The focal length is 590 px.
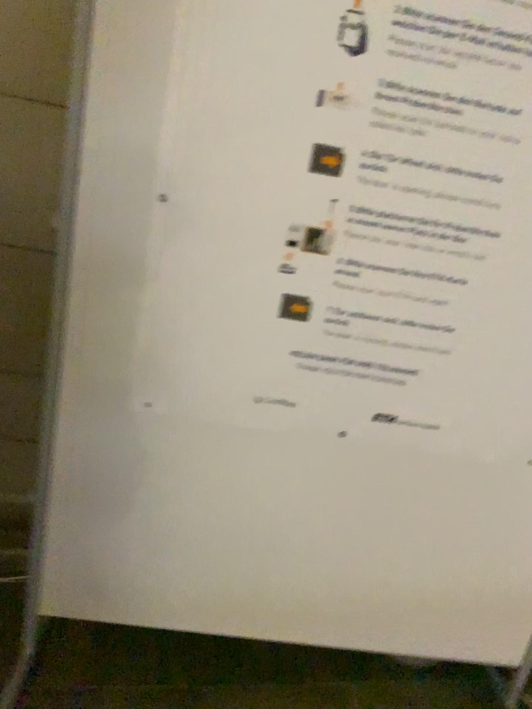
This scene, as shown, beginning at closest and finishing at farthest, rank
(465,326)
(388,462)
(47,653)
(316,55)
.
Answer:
(316,55), (465,326), (388,462), (47,653)

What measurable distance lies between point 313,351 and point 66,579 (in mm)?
772

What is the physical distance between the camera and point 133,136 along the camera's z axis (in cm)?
107

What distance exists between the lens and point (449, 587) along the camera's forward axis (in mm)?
1397

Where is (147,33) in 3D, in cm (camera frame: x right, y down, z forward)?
(-21, -55, 102)

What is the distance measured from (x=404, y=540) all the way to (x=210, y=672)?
0.61 meters

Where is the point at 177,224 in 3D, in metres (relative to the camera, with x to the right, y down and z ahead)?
(-0.17, -0.23, 1.11)

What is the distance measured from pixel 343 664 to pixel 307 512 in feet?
1.86

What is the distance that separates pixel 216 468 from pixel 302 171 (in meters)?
0.64

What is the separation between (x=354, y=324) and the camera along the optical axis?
1.18m

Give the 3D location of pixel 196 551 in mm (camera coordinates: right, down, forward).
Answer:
(-155, 465, 1330)

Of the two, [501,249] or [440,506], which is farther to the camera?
[440,506]

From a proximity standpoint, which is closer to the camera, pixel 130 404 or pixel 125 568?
pixel 130 404

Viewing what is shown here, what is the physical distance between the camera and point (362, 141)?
1082 mm

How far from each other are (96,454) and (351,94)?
88cm

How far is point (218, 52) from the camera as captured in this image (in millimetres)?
1032

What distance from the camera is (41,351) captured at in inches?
68.0

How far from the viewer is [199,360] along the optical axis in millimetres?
1191

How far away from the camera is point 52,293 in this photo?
115 cm

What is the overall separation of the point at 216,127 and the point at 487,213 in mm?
548

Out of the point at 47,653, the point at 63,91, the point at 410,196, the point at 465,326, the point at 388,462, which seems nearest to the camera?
the point at 410,196

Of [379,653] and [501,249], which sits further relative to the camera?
[379,653]

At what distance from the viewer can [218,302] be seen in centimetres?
116
